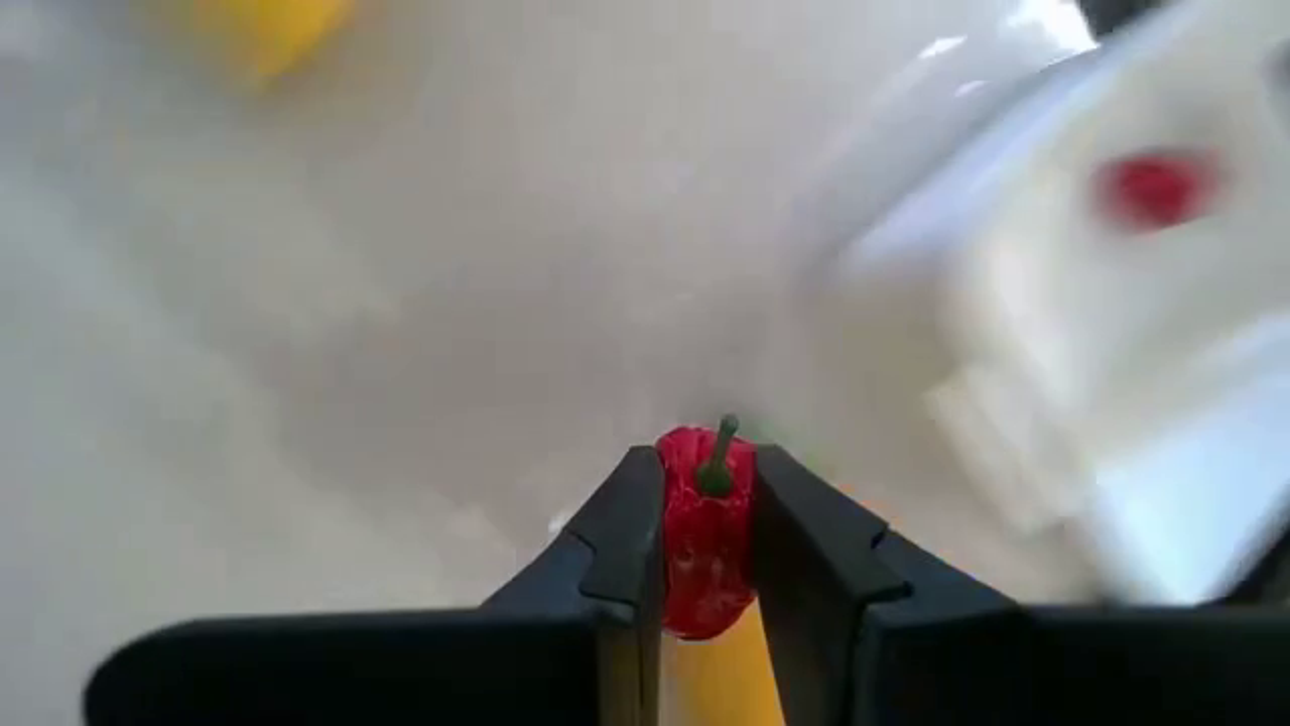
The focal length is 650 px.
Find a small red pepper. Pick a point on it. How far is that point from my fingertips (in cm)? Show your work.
Where the fingertips would meet: at (720, 475), depth ≈ 10.9 cm
Small red pepper: at (706, 456), depth ≈ 10.1 cm
Forward = object depth - fingertip depth = 10.1 - 10.9 = -0.8 cm
Right of the fingertips ≈ -0.3 cm
Down from the fingertips ≈ -0.4 cm
Distance = √(forward² + right² + down²) = √((-0.8)² + (-0.3)² + (-0.4)²) = 0.9 cm
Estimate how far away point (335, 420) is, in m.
0.193
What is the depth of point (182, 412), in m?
0.181
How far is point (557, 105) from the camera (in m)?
0.211
